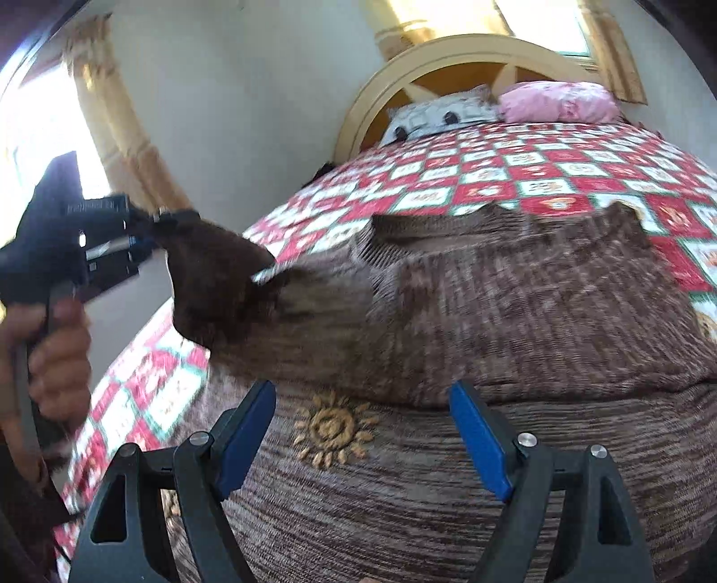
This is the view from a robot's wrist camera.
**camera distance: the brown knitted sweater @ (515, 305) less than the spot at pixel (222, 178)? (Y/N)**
Y

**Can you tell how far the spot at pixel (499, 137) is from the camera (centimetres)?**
61.3 centimetres.

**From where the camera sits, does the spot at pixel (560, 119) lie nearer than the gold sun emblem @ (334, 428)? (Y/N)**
N

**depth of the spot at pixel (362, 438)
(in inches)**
Around 5.3 inches.

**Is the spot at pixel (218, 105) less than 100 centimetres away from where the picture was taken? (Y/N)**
N

